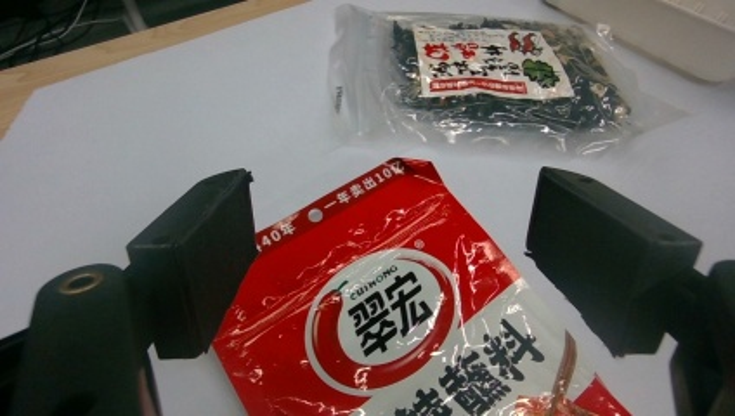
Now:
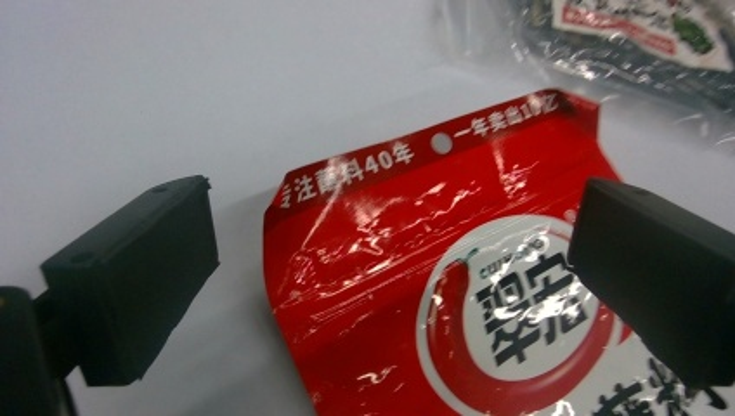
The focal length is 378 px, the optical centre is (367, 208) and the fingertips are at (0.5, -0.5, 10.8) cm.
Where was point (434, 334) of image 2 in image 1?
[317, 342]
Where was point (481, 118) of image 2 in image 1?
[343, 191]
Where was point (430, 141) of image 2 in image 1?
[307, 215]
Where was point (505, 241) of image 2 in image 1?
[368, 272]
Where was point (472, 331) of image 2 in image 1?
[345, 336]
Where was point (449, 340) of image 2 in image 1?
[329, 344]
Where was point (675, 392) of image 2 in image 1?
[507, 355]
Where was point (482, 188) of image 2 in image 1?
[349, 239]
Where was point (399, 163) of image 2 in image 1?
[285, 235]
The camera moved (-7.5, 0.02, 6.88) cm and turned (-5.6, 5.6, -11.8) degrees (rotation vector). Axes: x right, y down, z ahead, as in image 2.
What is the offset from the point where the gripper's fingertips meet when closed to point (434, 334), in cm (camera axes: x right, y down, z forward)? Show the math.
Same point in image 1: (317, 342)
Lens distortion: small
With the camera's turn undone = (317, 342) rotated by (5.6, -5.6, 11.8) degrees = (258, 288)
Parallax in x = 258 - 434 = -176 px
Pixels from centre = 258 - 367 = -109 px
Depth = (focal length · move right - pixels from centre · move ahead) / parallax = (378 · (-7.5) - (-109) · 6.88) / (-176) = (-2835 - (-749.92)) / (-176) = -2085.08 / (-176) = 11.8 cm
Right of the camera = (x - centre x) · depth / focal length = (434 - 367) · 11.8 / 378 = 2.1 cm
Down from the camera = (y - centre y) · depth / focal length = (334 - 208) · 11.8 / 378 = 3.9 cm
Offset = (right, down, depth) - fingertips = (2.1, 3.9, 11.8) - (0.5, -0.5, 10.8) = (1.6, 4.4, 1.0) cm
Is that point where the fingertips would close? no
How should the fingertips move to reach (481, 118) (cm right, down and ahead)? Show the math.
Same point in image 1: (343, 191)
Lens distortion: small
With the camera's turn undone = (343, 191) rotated by (5.6, -5.6, 11.8) degrees = (313, 145)
Parallax in x = 313 - 481 = -168 px
Pixels from centre = 313 - 367 = -54 px
Depth = (focal length · move right - pixels from centre · move ahead) / parallax = (378 · (-7.5) - (-54) · 6.88) / (-168) = (-2835 - (-371.52)) / (-168) = -2463.48 / (-168) = 14.7 cm
Right of the camera = (x - centre x) · depth / focal length = (481 - 367) · 14.7 / 378 = 4.4 cm
Down from the camera = (y - centre y) · depth / focal length = (118 - 208) · 14.7 / 378 = -3.5 cm
Offset = (right, down, depth) - fingertips = (4.4, -3.5, 14.7) - (0.5, -0.5, 10.8) = (3.9, -3.0, 3.9) cm
Is that point where the fingertips would close? no
